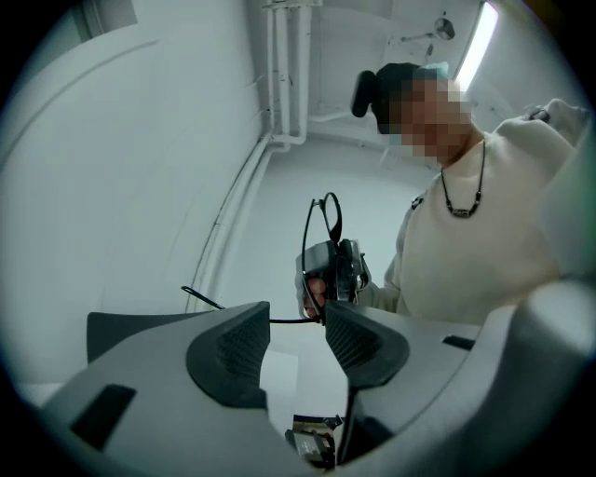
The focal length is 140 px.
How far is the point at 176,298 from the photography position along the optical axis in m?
0.605

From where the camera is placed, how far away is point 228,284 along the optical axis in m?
1.062

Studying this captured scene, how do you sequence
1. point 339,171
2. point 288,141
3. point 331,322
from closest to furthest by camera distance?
point 331,322 < point 288,141 < point 339,171

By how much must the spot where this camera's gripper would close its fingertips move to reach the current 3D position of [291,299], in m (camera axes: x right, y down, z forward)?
(-0.072, 0.460, 0.964)

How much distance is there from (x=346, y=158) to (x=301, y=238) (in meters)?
1.412

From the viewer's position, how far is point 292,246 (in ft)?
4.092

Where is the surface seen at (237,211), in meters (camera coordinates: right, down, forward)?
(-0.547, -0.225, 1.190)

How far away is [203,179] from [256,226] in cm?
64.3

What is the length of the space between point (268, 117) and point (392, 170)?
6.224ft

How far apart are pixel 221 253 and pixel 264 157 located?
3.776 ft

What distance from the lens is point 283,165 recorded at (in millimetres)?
1641

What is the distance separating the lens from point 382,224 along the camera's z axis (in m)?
1.435

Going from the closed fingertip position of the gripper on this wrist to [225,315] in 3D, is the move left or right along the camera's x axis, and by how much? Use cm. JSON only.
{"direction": "left", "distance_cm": 4.6}

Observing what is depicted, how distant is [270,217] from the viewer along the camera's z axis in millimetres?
1337

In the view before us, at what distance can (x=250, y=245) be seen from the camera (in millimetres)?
1212

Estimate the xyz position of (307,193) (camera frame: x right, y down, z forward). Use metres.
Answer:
(0.097, -0.469, 1.496)

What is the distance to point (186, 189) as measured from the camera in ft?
2.026

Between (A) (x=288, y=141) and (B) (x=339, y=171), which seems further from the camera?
(B) (x=339, y=171)

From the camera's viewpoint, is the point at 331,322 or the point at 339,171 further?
the point at 339,171

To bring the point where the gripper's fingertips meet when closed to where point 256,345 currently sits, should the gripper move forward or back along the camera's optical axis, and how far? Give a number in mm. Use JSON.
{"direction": "back", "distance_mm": 35}

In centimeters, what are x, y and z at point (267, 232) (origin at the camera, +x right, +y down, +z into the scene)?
(-28.8, -3.4, 127.6)

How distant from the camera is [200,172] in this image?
0.692 m

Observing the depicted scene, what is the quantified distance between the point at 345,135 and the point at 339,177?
80.2 centimetres

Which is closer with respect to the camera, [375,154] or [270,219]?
[270,219]

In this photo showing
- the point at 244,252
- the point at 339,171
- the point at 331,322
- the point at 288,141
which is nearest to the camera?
the point at 331,322

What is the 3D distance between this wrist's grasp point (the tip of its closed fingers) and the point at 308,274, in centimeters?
4.0

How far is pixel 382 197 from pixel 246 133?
1.670 metres
